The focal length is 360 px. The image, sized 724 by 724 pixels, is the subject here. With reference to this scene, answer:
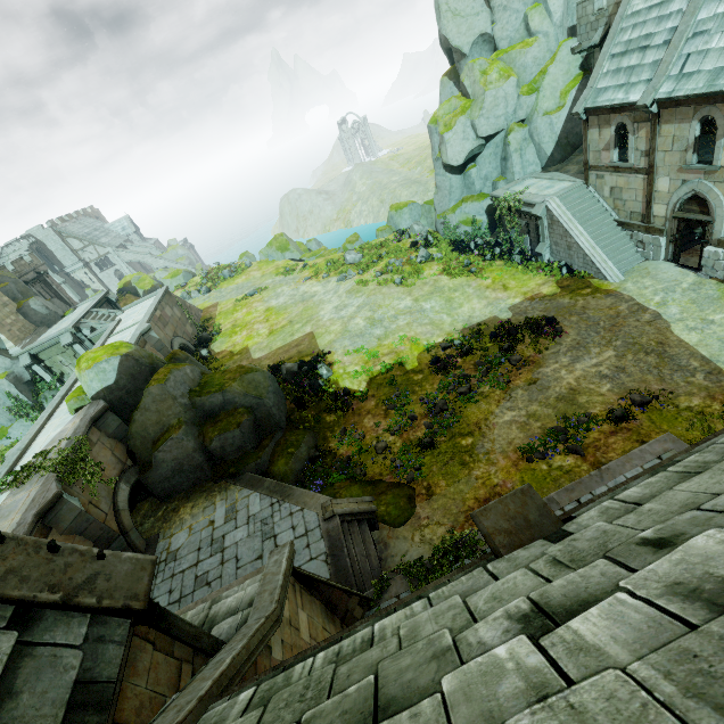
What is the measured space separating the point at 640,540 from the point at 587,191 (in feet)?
78.3

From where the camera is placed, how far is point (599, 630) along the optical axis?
224cm

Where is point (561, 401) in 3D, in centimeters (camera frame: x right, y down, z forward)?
(816, 160, 1488)

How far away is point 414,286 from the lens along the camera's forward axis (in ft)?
83.0

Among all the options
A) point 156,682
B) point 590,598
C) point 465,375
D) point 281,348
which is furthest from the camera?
point 281,348

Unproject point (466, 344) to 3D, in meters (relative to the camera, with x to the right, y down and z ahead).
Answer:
(5.69, -0.97, 19.89)

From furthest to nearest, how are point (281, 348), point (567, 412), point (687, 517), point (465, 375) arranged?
point (281, 348) → point (465, 375) → point (567, 412) → point (687, 517)

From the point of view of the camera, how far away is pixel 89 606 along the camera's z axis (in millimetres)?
4580

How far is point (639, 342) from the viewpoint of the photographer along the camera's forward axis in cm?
1567

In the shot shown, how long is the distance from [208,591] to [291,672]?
1142 cm

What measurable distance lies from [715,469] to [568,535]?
1506 millimetres

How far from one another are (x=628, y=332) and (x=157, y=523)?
23.1 m

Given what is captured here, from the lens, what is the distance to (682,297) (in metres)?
16.7

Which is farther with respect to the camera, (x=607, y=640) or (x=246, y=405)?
(x=246, y=405)

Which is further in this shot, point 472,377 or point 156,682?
point 472,377

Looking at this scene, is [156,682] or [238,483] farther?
[238,483]

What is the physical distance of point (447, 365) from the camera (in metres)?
18.7

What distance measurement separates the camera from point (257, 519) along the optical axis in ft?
48.4

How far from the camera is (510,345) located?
1809cm

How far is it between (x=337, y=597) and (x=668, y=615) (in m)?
9.08

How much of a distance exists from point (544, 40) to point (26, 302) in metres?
42.7

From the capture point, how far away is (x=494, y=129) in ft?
82.4

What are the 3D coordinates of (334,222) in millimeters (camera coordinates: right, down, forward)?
(-5556, -27812, 72549)
